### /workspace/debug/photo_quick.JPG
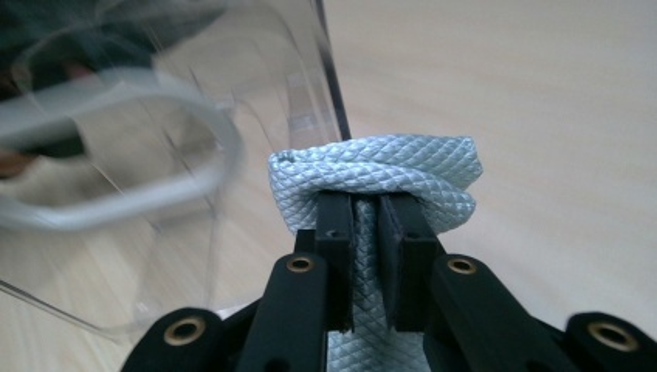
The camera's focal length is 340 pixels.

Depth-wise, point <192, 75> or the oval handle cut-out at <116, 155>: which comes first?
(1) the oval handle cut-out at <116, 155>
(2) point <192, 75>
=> 1
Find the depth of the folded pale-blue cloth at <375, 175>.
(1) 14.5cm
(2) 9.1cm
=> 2
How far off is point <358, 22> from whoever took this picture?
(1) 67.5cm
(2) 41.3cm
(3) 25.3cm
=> 2
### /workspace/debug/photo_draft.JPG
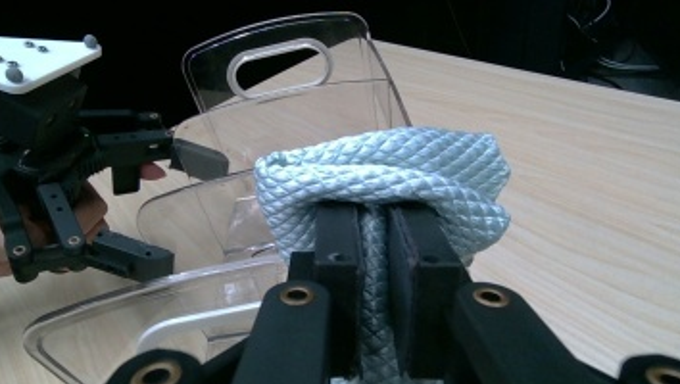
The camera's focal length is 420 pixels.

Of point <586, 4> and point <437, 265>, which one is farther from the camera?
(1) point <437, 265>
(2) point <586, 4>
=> 2
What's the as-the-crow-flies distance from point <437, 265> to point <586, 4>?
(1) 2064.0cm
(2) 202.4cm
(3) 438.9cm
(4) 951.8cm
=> 2
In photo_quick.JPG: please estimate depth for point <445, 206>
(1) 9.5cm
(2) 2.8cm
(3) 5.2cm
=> 1
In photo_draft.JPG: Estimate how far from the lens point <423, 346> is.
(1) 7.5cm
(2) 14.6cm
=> 1
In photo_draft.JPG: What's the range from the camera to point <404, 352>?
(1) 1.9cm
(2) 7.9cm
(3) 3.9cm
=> 2
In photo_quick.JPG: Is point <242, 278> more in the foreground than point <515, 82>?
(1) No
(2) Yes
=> 2
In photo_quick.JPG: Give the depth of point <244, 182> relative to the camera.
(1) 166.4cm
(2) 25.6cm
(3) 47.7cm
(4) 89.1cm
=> 2
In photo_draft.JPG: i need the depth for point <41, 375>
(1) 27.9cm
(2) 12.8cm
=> 1
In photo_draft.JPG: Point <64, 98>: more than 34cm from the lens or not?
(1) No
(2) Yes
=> 1
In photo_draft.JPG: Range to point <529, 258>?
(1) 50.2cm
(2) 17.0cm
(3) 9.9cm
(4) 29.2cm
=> 4
